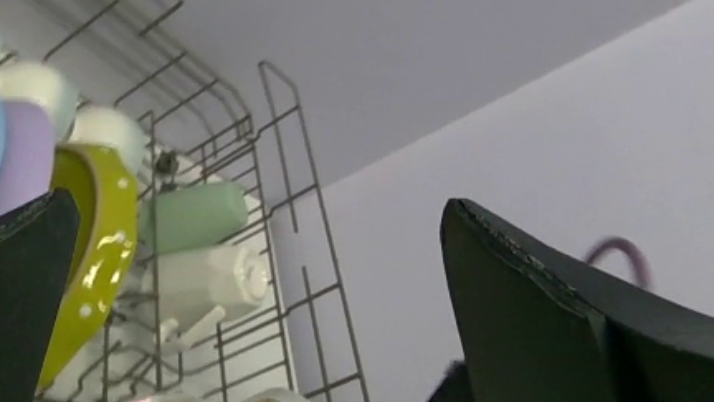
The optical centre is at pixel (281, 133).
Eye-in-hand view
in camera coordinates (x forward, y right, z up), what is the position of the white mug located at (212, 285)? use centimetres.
(63.1, -6.8, -14.8)
